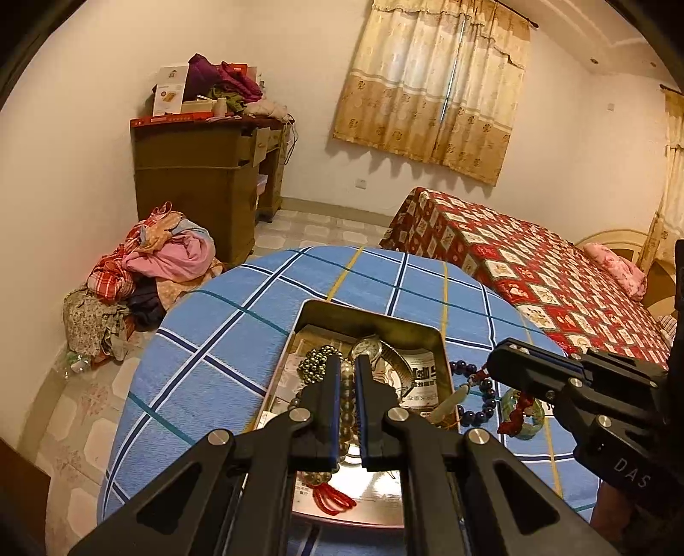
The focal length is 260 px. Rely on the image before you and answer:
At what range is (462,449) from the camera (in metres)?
0.063

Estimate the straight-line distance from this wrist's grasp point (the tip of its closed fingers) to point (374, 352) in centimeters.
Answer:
13.0

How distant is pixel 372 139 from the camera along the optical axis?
1.797 metres

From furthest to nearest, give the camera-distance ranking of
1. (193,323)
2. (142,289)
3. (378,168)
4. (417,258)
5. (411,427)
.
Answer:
(378,168) → (142,289) → (417,258) → (193,323) → (411,427)

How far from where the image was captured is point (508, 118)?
61.43 inches

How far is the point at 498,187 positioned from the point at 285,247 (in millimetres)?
1963

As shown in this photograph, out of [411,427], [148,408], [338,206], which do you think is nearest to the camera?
[411,427]

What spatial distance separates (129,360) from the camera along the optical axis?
742 millimetres

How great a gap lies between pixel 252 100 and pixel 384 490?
5.442 feet

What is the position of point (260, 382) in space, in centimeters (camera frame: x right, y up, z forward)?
(-7.5, -7.7, 21.7)

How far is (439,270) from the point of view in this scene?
453mm

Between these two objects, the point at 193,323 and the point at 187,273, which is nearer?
the point at 193,323

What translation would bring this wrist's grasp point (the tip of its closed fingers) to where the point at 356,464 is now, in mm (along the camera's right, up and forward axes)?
(9, -99, 47)

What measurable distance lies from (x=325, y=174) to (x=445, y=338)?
6.681 ft

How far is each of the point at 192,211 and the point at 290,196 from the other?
1.245 metres

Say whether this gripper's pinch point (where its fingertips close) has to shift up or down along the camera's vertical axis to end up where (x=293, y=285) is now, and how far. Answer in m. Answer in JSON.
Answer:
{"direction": "up", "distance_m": 0.047}

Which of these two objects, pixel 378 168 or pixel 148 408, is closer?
pixel 148 408

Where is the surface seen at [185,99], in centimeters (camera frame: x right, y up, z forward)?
(-73.9, 90.4, 79.4)

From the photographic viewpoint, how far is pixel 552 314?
453 mm

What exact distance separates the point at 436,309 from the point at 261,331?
0.242m

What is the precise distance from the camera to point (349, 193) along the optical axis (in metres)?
2.143

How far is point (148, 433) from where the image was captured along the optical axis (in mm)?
142

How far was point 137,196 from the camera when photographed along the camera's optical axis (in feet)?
3.036

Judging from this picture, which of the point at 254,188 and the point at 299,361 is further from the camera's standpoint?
the point at 254,188

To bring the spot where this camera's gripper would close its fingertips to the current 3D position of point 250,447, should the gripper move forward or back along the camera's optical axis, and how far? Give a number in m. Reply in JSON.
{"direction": "back", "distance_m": 0.065}

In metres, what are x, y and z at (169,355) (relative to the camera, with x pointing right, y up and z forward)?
(-0.167, -0.057, 0.205)

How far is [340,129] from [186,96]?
4.085ft
